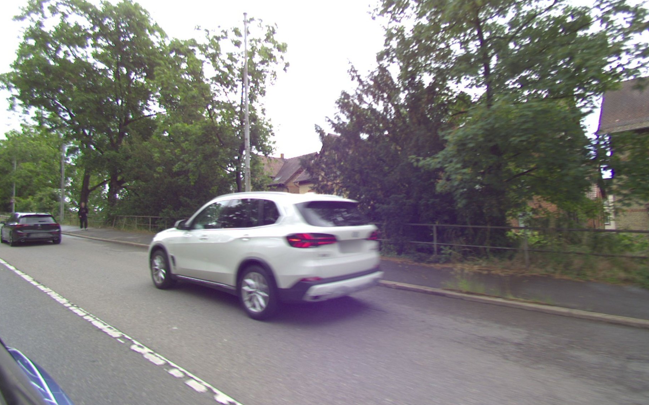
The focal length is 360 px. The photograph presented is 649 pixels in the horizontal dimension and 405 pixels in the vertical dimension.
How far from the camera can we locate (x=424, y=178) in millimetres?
9448

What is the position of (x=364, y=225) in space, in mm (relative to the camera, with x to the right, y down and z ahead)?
(449, 245, 3961)

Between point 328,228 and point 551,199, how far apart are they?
36.9 ft

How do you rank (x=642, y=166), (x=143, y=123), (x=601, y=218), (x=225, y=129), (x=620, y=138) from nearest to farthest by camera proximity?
(x=642, y=166) → (x=620, y=138) → (x=601, y=218) → (x=225, y=129) → (x=143, y=123)

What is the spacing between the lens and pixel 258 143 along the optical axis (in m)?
16.7

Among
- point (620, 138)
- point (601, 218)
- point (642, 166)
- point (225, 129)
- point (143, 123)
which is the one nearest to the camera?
point (642, 166)

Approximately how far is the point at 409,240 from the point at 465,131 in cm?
506

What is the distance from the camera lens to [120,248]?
51.6 feet

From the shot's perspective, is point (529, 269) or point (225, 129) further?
point (225, 129)

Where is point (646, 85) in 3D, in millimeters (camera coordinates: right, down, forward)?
(5043, -1786, 5591)

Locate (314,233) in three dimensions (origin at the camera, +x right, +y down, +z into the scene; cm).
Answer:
(-12, 36, 425)

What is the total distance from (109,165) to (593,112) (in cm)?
2502

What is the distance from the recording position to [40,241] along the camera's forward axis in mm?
14474

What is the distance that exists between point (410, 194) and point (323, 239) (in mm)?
7161

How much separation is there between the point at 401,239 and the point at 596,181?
4748 mm

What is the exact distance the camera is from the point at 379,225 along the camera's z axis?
3983 mm

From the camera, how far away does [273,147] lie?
19.6 m

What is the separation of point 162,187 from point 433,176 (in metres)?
15.1

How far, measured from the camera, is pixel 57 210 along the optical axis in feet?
111

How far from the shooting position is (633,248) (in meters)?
7.85

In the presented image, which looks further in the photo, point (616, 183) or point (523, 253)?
point (523, 253)

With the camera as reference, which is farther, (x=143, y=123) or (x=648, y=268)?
(x=143, y=123)

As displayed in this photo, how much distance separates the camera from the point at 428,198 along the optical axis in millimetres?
9030
